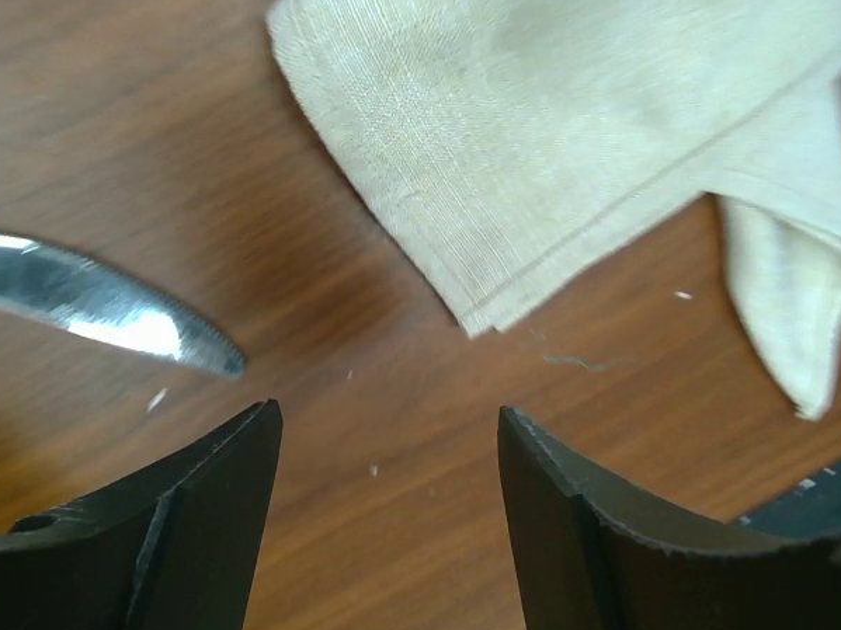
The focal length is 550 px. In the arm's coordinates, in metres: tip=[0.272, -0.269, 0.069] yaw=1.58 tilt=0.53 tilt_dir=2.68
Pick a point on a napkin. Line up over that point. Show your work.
Napkin: at (549, 141)
Where the gripper would land: (353, 338)
Gap right in the image ≈ 0.072 m
Gap up in the image ≈ 0.068 m
Image right, in the arm's axes = (cos(yaw), sin(yaw)) = (cos(1.58), sin(1.58)) = (-0.009, 1.000)
Image up, in the arm's axes = (-sin(yaw), cos(yaw)) = (-1.000, -0.009)
Move = gap right × image right + gap up × image up = 0.072 × (-0.009, 1.000) + 0.068 × (-1.000, -0.009) = (-0.069, 0.071) m
Goal = tip + move = (0.272, -0.269) + (-0.069, 0.071) = (0.203, -0.198) m
Length of the move = √((-0.069)² + 0.071²) = 0.099 m
Lined up already (within 0.02 m)? 0.099 ≥ 0.02, so no
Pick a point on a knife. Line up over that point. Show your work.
Knife: at (86, 302)
Where the gripper would land: (353, 338)
Gap right in the image ≈ -0.083 m
Gap up in the image ≈ 0.022 m
Image right, in the arm's axes = (cos(yaw), sin(yaw)) = (cos(1.58), sin(1.58)) = (-0.009, 1.000)
Image up, in the arm's axes = (-sin(yaw), cos(yaw)) = (-1.000, -0.009)
Move = gap right × image right + gap up × image up = -0.083 × (-0.009, 1.000) + 0.022 × (-1.000, -0.009) = (-0.021, -0.083) m
Goal = tip + move = (0.272, -0.269) + (-0.021, -0.083) = (0.251, -0.352) m
Length of the move = √((-0.021)² + (-0.083)²) = 0.086 m
Lined up already (within 0.02 m)? 0.086 ≥ 0.02, so no
